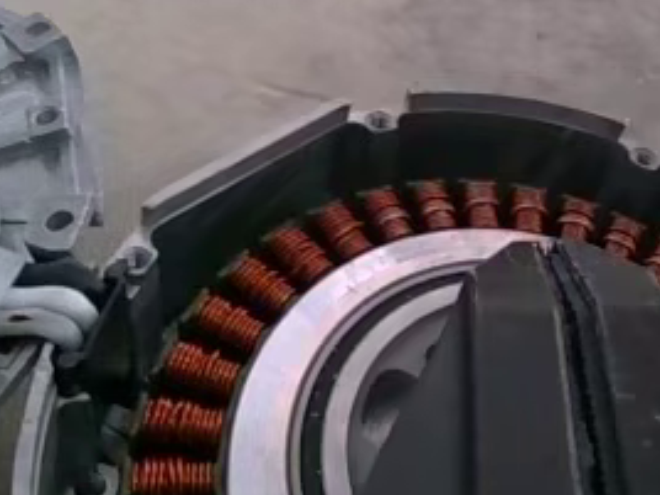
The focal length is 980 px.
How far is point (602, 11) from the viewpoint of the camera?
158mm

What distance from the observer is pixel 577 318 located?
0.077 m

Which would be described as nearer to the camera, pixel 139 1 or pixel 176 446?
pixel 176 446

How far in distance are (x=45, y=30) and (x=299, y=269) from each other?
0.041 metres

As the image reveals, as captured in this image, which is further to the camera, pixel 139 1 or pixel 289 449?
pixel 139 1

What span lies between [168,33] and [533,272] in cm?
7.6

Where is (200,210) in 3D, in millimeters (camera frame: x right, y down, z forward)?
(-13, -4, 102)

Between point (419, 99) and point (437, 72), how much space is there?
3.5 centimetres

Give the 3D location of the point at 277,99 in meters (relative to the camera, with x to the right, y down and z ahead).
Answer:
(-0.007, -0.021, 0.137)

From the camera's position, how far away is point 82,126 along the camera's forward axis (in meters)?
0.105

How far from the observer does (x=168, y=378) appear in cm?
9.8

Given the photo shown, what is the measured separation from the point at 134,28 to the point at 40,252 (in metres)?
0.059

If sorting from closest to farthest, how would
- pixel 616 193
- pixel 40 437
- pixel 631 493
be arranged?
pixel 631 493 → pixel 40 437 → pixel 616 193

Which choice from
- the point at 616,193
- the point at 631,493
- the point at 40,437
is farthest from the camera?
the point at 616,193

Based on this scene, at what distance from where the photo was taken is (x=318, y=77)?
141 millimetres

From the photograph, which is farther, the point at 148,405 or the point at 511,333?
the point at 148,405

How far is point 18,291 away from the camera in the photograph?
0.090 meters

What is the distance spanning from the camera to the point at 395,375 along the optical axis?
0.100 m

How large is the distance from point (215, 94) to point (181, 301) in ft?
0.132

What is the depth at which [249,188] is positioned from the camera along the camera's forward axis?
105 millimetres

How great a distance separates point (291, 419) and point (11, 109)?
45 mm

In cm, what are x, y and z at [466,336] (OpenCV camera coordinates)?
(1.1, 0.7, 7.7)

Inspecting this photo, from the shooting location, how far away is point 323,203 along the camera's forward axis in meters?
0.113
